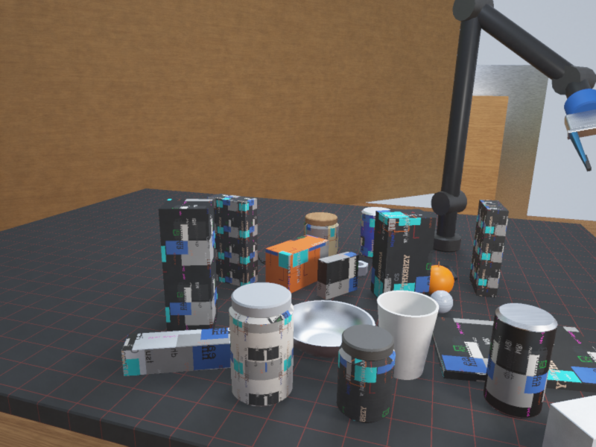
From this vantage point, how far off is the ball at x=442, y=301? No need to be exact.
Maybe 77 centimetres.
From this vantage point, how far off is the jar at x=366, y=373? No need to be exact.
Maybe 50 centimetres.
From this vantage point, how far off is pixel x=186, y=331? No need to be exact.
Maybe 64 centimetres.
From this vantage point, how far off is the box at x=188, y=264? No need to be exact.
Maybe 68 centimetres.
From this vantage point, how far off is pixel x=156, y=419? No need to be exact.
Maybe 52 centimetres.
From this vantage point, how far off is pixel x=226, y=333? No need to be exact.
Maybe 64 centimetres.
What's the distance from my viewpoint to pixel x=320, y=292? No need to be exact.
I'd say 85 centimetres.
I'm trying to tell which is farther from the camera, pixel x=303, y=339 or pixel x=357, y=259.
The more distant is pixel x=357, y=259.
